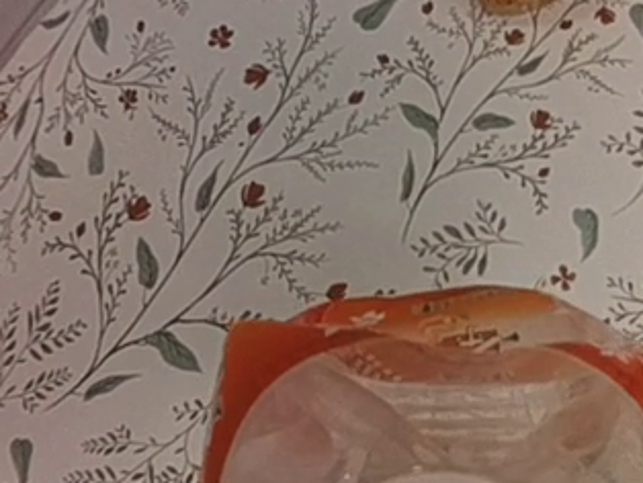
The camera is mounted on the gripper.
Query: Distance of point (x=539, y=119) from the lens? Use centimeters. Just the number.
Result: 36.1
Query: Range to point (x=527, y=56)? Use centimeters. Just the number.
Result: 37.1
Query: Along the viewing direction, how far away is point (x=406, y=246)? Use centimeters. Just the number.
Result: 36.5
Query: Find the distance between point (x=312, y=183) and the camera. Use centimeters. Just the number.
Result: 38.7
